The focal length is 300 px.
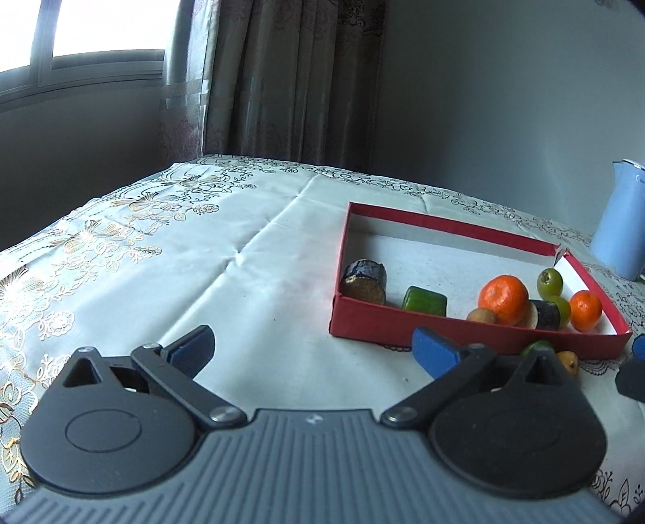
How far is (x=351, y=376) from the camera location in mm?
169

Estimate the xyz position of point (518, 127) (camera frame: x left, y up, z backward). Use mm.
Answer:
(-765, 479, -860)

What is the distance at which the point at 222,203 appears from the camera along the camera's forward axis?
38.5 centimetres

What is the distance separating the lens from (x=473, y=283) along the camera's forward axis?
27.4 cm

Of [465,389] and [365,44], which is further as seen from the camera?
[365,44]

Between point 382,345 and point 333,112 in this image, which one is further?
point 333,112

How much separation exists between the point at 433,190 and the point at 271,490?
62.4 centimetres

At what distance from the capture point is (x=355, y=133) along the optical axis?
121.9 centimetres

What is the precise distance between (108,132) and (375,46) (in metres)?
1.093

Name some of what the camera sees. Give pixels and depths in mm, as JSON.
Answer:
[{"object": "floral tablecloth", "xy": [161, 250], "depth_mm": 267}]

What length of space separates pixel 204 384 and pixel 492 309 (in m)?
0.208

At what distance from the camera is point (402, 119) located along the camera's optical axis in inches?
45.29

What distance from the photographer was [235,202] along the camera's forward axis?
392 millimetres

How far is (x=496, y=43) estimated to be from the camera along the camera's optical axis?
78.4 cm

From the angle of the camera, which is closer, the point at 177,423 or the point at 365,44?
the point at 177,423

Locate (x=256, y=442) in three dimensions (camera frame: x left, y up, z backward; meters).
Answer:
(0.012, -0.038, -0.051)

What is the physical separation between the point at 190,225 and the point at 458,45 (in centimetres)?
122.0

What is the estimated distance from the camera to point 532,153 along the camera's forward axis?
33.55 inches
